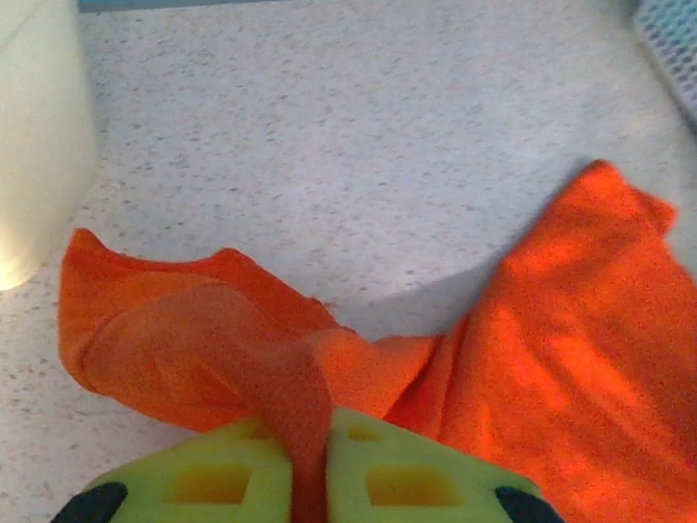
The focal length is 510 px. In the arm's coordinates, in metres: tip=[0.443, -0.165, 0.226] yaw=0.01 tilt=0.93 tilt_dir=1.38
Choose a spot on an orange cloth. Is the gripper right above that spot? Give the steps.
Orange cloth: at (576, 379)
Where the gripper would land: (216, 464)
Error right in the image ≈ 0.233 m
Error up in the image ≈ 0.055 m
Image right, in the arm's axes = (cos(yaw), sin(yaw)) = (cos(0.01), sin(0.01)) = (1.000, 0.010)
Image up, in the arm's axes = (-sin(yaw), cos(yaw)) = (-0.010, 1.000)
Move = error right × image right + error up × image up = 0.233 × (1.000, 0.010) + 0.055 × (-0.010, 1.000) = (0.232, 0.057) m
Target = tip + move = (0.443, -0.165) + (0.232, 0.057) = (0.675, -0.108) m
Length of the move = √(0.232² + 0.057²) = 0.239 m
Lined up (within 0.02 m)? 0.239 ≥ 0.02, so no
